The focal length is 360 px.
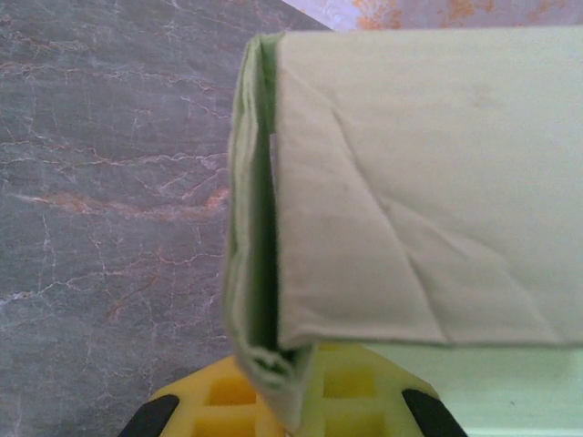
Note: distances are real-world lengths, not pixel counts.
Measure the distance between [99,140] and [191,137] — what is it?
0.182ft

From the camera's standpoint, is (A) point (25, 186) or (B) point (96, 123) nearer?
(A) point (25, 186)

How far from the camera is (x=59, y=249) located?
0.168 metres

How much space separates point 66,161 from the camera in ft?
0.622

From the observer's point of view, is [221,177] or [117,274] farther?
[221,177]

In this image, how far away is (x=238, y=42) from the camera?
31.0 cm

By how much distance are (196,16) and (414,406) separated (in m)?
0.330

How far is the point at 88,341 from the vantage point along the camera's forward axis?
0.155 m

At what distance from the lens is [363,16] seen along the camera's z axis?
0.388m

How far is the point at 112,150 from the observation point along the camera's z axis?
0.205 meters

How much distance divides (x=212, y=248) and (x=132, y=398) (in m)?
0.083

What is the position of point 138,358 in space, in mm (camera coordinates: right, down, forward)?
(-67, 63, 161)

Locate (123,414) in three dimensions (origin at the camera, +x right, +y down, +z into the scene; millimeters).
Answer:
(-68, 82, 148)

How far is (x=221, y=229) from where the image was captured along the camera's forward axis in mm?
212

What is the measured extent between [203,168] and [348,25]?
0.914ft

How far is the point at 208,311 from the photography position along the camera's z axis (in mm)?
185

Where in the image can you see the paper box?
(410, 183)

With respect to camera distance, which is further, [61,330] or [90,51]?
[90,51]
